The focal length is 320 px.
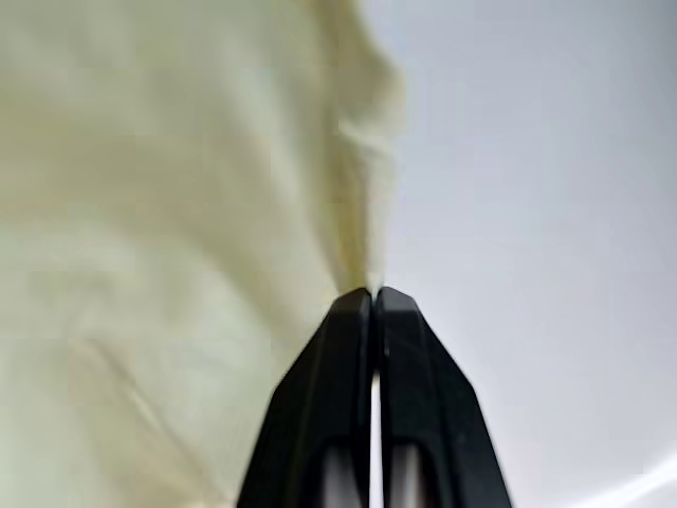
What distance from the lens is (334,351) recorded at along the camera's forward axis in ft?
0.217

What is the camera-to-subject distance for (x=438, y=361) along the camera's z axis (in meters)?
0.064

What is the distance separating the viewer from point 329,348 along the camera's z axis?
67 mm

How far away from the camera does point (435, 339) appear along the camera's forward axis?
0.069m

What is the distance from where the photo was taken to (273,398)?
0.203ft

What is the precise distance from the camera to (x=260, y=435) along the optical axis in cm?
5.9

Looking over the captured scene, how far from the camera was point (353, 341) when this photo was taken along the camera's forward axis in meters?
0.068

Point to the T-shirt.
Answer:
(159, 213)
